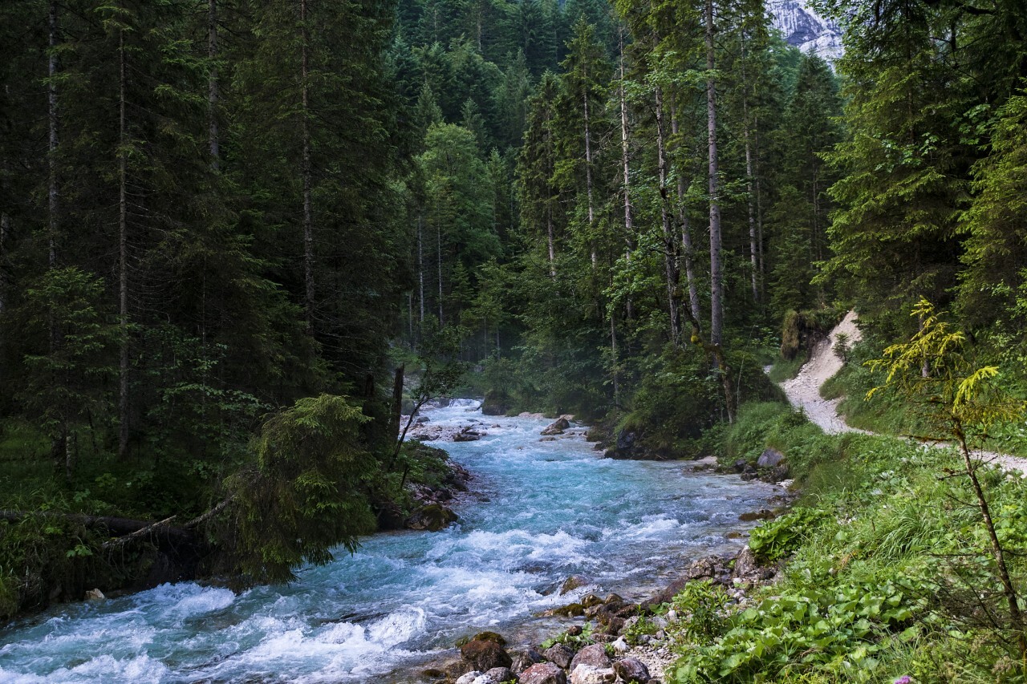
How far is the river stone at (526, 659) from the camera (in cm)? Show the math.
Edges: (512, 671), (541, 655)
Actual size ~ 32.6 cm
Apparent size = sqrt((541 - 512)**2 + (671 - 655)**2) = 33 px
Focal length ~ 630 px
Distance = focal length * actual size / apparent size = 630 * 32.6 / 33 = 622.4 cm
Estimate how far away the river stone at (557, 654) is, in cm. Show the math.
Edges: (546, 649), (571, 662)
Actual size ~ 27.2 cm
Apparent size = sqrt((571 - 546)**2 + (662 - 649)**2) = 28 px
Distance = focal length * actual size / apparent size = 630 * 27.2 / 28 = 612.0 cm
